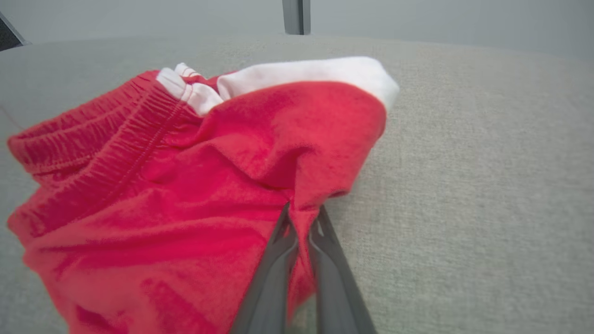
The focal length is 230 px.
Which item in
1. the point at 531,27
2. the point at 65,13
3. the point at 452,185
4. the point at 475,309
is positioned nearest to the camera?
the point at 475,309

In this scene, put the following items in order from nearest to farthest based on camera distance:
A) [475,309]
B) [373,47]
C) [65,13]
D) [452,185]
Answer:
[475,309] → [452,185] → [373,47] → [65,13]

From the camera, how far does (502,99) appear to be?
0.181 metres

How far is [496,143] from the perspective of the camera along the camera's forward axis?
14.9cm

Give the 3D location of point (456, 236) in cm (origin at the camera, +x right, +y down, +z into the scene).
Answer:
(8.1, 2.5, 11.4)

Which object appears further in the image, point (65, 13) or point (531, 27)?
point (65, 13)

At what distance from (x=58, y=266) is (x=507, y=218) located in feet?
0.755

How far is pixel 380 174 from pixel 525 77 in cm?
20.2

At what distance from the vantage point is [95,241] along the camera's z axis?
0.108 meters

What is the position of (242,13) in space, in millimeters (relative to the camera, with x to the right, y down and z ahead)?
(-135, -437, 567)

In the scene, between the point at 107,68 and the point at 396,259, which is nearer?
the point at 396,259

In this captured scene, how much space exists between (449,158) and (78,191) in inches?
8.59

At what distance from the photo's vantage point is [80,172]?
122 millimetres

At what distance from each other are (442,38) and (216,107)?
2.015 feet

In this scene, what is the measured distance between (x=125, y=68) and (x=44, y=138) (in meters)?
0.170

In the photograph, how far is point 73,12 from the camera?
25.62 inches

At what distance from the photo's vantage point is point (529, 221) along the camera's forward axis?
0.380ft

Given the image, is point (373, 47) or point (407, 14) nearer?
point (373, 47)

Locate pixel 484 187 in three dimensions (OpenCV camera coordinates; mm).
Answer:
(109, 1, 129)

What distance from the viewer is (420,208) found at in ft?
0.404

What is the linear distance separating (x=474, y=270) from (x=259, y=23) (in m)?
0.684

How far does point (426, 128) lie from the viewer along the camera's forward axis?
0.160 metres

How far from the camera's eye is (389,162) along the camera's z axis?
0.142 m
